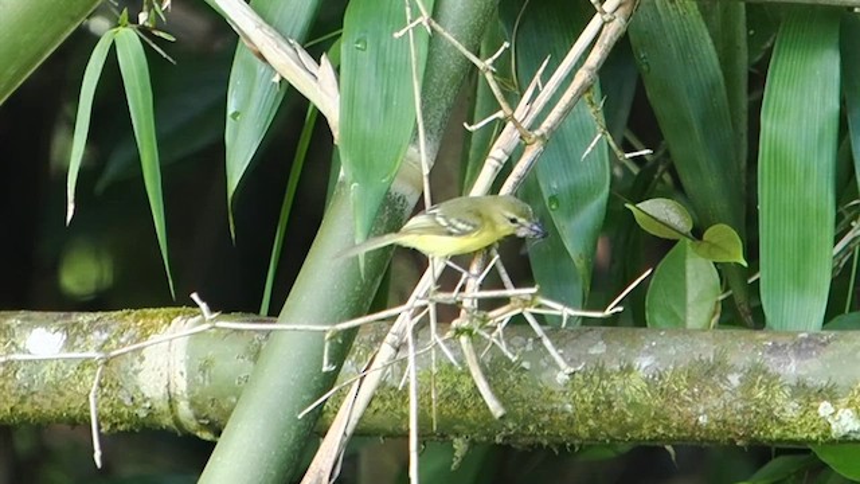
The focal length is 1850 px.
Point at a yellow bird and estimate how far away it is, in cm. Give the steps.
Position in the image: (461, 227)
Endpoints: (340, 254), (534, 214)
Size in the image = √((534 − 340)² + (254 − 214)²) = 198 px
Real size ≈ 10.1 cm
Depth = focal length × real size ÷ size in the image = 1850 × 10.1 ÷ 198 = 94.4 cm
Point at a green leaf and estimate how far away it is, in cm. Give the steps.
Position in the image: (798, 170)
Endpoints: (790, 328), (806, 8)
Size in the image = √((806 − 790)² + (328 − 8)²) = 320 px
Real size ≈ 18.9 cm
Depth = focal length × real size ÷ size in the image = 1850 × 18.9 ÷ 320 = 109.3 cm
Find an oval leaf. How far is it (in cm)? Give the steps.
Position in the image: (683, 291)
Endpoints: (672, 327), (694, 252)
Size in the image = √((694 − 672)² + (327 − 252)²) = 78 px
Real size ≈ 5.0 cm
Depth = focal length × real size ÷ size in the image = 1850 × 5.0 ÷ 78 = 118.6 cm
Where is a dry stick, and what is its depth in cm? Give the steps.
Position in the image: (470, 348)
Endpoints: (472, 260), (493, 416)
Size in the image = √((493 − 472)² + (416 − 260)²) = 157 px
Real size ≈ 7.6 cm
Depth = focal length × real size ÷ size in the image = 1850 × 7.6 ÷ 157 = 89.6 cm
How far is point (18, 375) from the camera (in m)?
1.128
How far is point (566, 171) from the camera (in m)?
1.114
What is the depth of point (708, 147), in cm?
116.6
